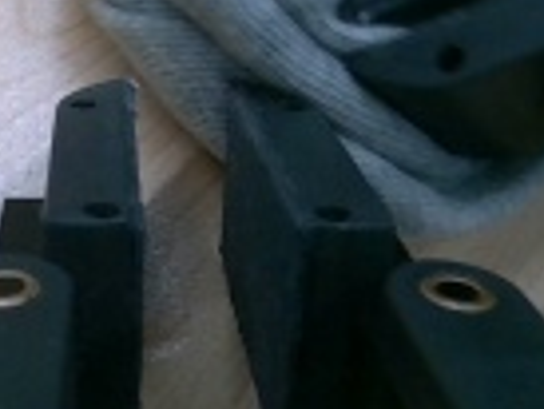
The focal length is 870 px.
### what depth is the spot at pixel [486, 180] at
No need to be exact. Say it as you would aloud.
One hundred one millimetres

### Please verify whether the lens is less than 200 millimetres from the spot at pixel [216, 65].
Yes

### Need depth of the spot at pixel [140, 61] from the camera. No need to be exact. Say it as you would aloud.
One hundred five millimetres

